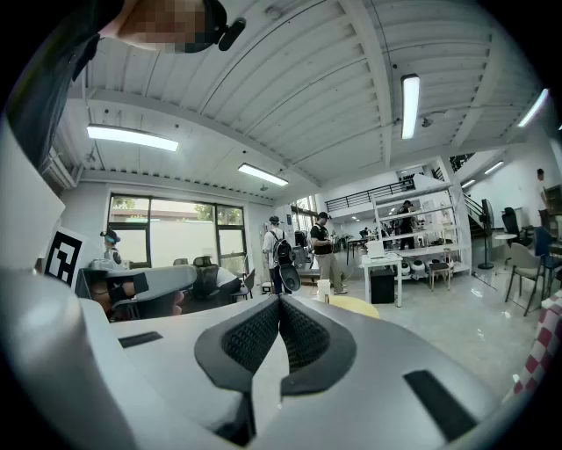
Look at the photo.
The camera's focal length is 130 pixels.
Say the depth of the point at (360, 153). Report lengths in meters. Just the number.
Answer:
2.392
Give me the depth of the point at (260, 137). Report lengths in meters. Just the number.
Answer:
1.834
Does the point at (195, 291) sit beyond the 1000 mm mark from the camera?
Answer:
yes
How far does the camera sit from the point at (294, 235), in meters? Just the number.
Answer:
5.571
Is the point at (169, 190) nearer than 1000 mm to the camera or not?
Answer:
no
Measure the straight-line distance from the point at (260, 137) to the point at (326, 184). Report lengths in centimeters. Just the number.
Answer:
244.7
